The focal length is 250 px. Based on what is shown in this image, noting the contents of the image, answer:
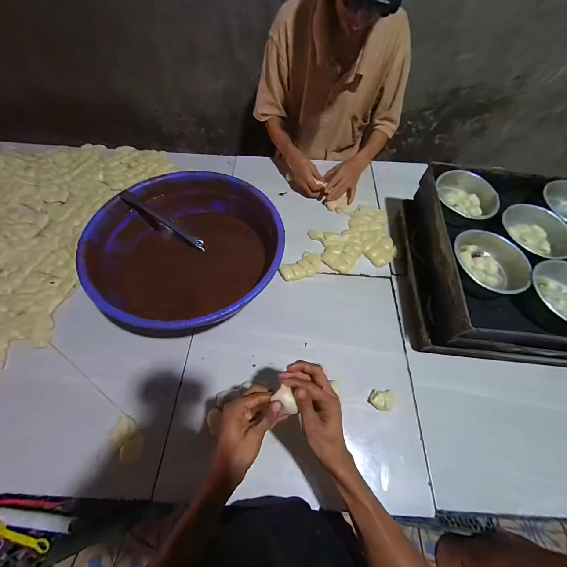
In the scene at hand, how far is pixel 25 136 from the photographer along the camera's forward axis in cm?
88.1

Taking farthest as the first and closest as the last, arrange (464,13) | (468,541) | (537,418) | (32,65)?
(468,541)
(464,13)
(32,65)
(537,418)

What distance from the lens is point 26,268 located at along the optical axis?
64.0 cm

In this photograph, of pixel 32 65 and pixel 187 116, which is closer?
pixel 32 65

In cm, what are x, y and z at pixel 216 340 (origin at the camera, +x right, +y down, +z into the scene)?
(-15.7, 13.4, 59.0)

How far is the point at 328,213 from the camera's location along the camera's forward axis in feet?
2.67

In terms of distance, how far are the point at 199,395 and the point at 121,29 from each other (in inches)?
48.65

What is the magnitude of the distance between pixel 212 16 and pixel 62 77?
57.0 centimetres

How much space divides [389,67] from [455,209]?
486 millimetres

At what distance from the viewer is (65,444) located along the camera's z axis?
21.29 inches

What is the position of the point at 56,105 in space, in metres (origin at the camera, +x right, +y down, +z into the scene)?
(-0.793, -0.622, 0.884)

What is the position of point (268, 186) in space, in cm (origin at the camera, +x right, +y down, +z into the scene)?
(-5.2, -33.1, 86.2)

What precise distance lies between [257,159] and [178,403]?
2.712 ft

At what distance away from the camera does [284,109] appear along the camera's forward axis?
841 mm

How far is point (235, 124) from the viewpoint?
1188 mm

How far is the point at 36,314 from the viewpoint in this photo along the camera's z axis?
1.982ft

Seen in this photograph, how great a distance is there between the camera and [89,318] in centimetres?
56.5

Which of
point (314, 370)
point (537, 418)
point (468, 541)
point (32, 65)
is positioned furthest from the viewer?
point (468, 541)

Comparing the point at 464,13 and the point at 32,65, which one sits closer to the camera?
the point at 32,65

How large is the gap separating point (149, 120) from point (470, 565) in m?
2.20

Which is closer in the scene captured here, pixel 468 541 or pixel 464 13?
pixel 464 13

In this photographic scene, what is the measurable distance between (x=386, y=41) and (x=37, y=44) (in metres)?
1.05

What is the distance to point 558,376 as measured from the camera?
701 mm
